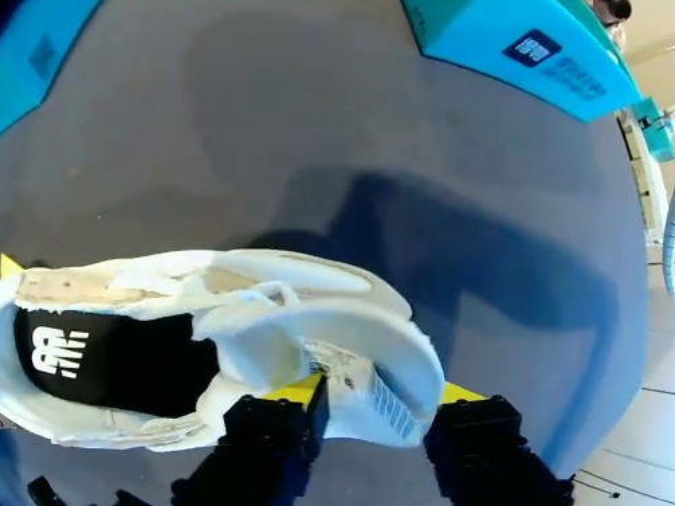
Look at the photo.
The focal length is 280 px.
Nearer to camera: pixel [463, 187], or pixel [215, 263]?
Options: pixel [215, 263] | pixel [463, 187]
pixel [215, 263]
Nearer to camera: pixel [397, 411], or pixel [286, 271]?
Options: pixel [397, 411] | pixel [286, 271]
pixel [397, 411]
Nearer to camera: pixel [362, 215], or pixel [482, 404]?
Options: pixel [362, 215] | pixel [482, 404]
pixel [482, 404]
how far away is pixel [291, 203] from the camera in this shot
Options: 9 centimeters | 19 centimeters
19 centimeters
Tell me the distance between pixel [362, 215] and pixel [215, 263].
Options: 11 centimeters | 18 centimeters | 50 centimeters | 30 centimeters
11 centimeters
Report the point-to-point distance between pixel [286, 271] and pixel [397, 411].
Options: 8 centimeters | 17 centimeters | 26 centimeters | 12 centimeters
8 centimeters
